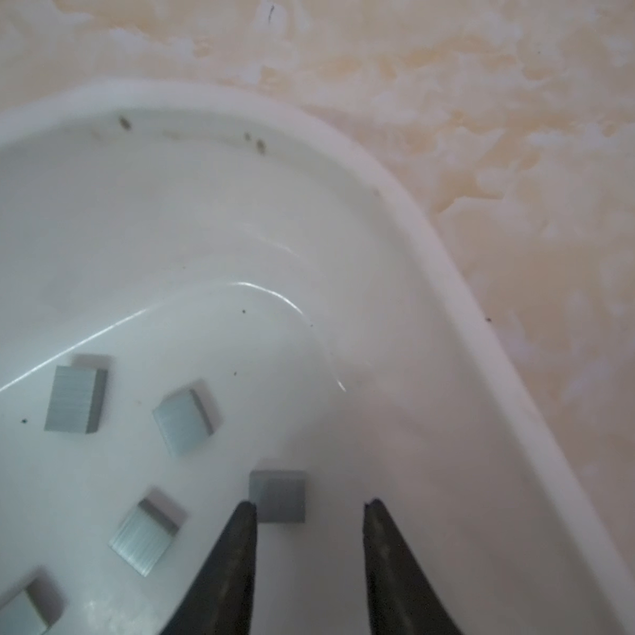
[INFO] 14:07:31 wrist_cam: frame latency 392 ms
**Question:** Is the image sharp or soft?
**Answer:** Somewhat soft and hazy

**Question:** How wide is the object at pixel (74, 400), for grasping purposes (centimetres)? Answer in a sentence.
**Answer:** The true width of the object at pixel (74, 400) is 1.5 cm.

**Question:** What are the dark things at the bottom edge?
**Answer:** Two gripper fingers

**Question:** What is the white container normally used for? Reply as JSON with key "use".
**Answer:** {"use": "holding items"}

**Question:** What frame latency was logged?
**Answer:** 392 ms

